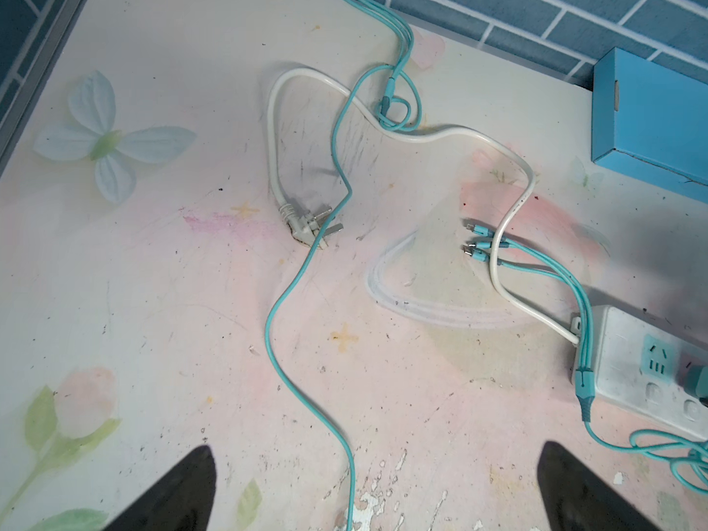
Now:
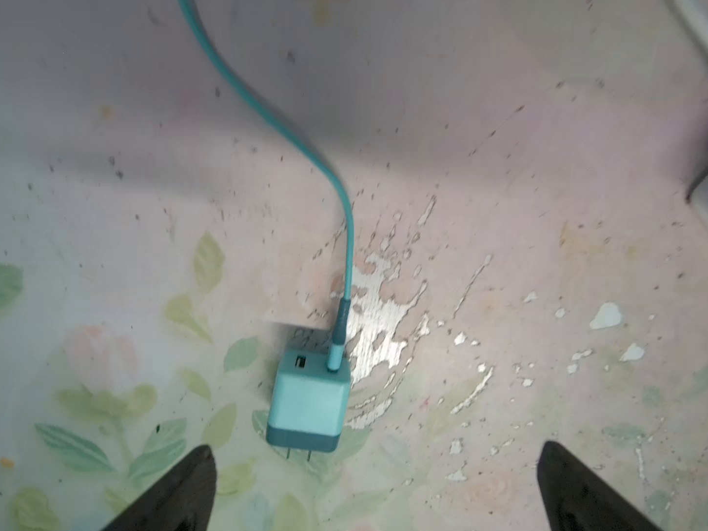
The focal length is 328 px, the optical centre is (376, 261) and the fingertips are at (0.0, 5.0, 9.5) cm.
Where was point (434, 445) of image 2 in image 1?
out of view
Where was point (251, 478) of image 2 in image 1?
out of view
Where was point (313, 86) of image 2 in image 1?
[334, 383]
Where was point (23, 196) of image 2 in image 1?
[134, 456]
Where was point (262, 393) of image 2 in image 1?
out of view
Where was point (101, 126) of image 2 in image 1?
[203, 408]
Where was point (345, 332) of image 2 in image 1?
out of view
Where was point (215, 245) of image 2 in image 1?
[256, 490]
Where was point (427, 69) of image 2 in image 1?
[398, 374]
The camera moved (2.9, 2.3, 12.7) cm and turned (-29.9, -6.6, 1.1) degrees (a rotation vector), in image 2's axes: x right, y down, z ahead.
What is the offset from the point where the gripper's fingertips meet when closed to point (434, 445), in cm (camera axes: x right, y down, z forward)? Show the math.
Match in image 1: out of view, so can't triangulate
Depth: about 22.0 cm
Right of the camera: about 3.9 cm
Down from the camera: about 11.5 cm
Offset = (right, down, depth) - fingertips = (3.9, 11.5, 22.0) - (0.0, 5.0, 9.5) = (3.9, 6.5, 12.5) cm
Is that point where the fingertips would close? no
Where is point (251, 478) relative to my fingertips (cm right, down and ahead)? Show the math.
Match in image 1: out of view, so can't triangulate
Depth: about 21.4 cm
Right of the camera: about -8.1 cm
Down from the camera: about 13.2 cm
Offset = (right, down, depth) - fingertips = (-8.1, 13.2, 21.4) - (0.0, 5.0, 9.5) = (-8.1, 8.2, 11.9) cm
Is that point where the fingertips would close? no
